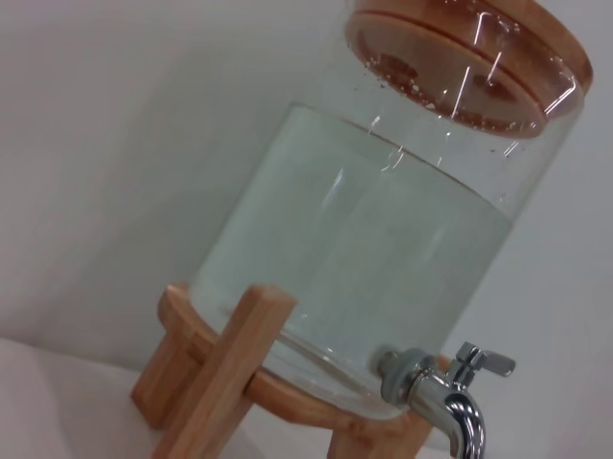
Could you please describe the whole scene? A clear drink dispenser partly filled with clear liquid rests on a brown stand, with a shiny silver tap near its base and a brown lid on top. It appears tilted in the view, and the background is a plain, pale wall with a light surface at the lower left.
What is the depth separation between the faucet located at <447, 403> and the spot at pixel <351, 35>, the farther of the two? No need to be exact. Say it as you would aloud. five centimetres
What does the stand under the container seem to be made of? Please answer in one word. Wood
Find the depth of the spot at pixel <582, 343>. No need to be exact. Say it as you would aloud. sixty-nine centimetres
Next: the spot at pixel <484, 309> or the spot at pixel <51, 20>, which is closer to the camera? the spot at pixel <51, 20>
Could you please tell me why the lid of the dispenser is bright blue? The lid is actually brown, not bright blue.
